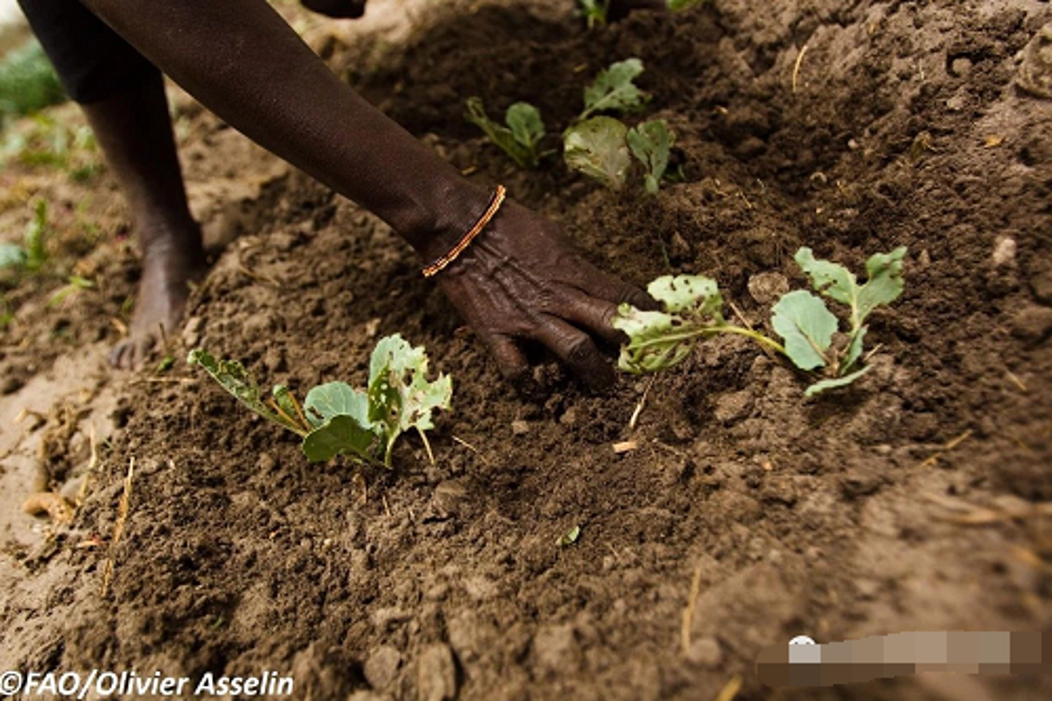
**Question:** Compute the depth of the copper bracelet in camera coordinates.
Options: 23 inches | 46 inches
**Answer:** 23 inches

**Question:** Where along the depth axis is pixel column 737, row 470, counting from the camera?
Options: 6 inches | 20 inches | 11 inches
**Answer:** 20 inches

**Question:** Tell me if pixel column 642, row 339 is nearer to the camera than 8.3 inches.
Options: No | Yes
**Answer:** No

**Question:** Depth estimate for the twig seen at column 118, row 529, please.
Options: 38 inches | 8 inches | 22 inches | 13 inches
**Answer:** 22 inches

